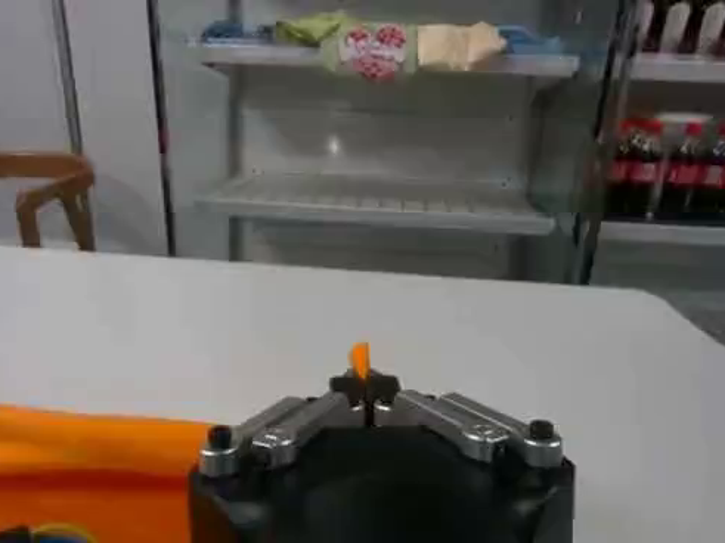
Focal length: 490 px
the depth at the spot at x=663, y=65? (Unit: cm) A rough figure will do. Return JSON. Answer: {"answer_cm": 102}
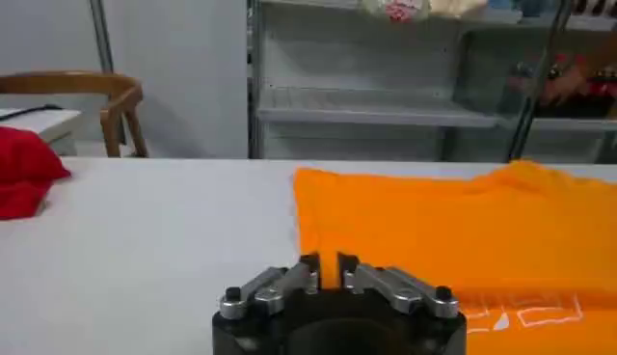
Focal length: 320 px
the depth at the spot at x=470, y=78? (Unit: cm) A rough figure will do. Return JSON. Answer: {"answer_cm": 137}
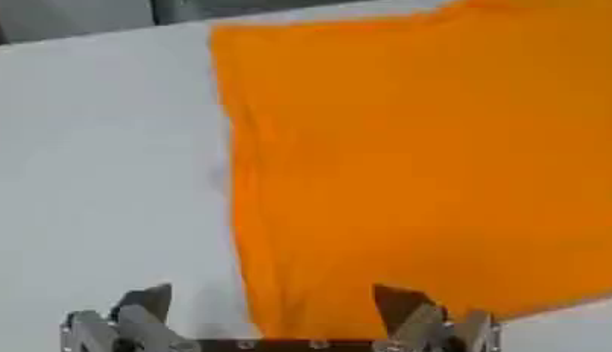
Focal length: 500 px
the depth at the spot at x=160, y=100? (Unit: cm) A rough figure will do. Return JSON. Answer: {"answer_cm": 44}
